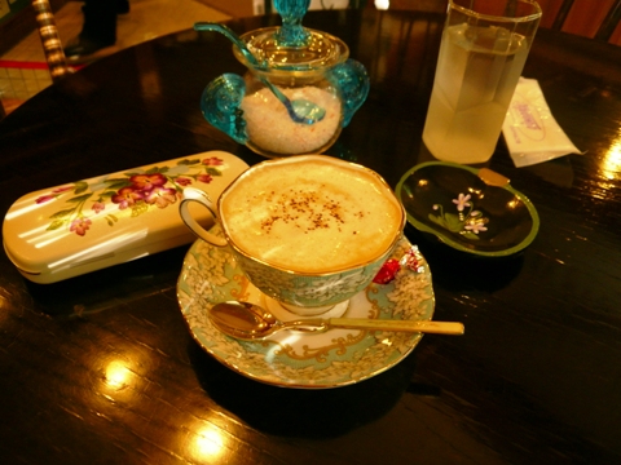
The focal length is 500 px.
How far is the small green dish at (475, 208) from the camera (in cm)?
35.4
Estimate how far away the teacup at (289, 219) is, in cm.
28.0
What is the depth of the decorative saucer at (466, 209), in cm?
35.4
